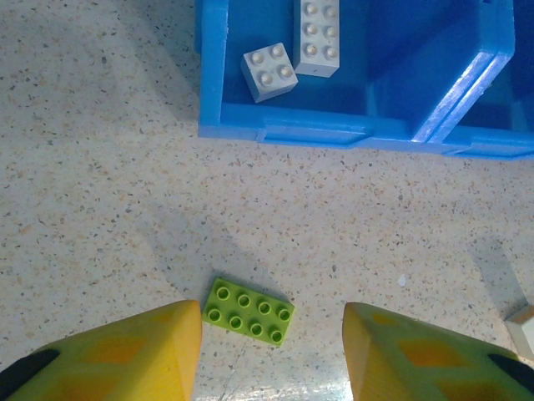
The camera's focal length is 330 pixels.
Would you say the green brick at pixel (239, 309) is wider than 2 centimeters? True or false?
True.

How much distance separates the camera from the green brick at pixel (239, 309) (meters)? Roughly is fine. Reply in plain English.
The distance from the camera to the green brick at pixel (239, 309) is 0.23 meters.

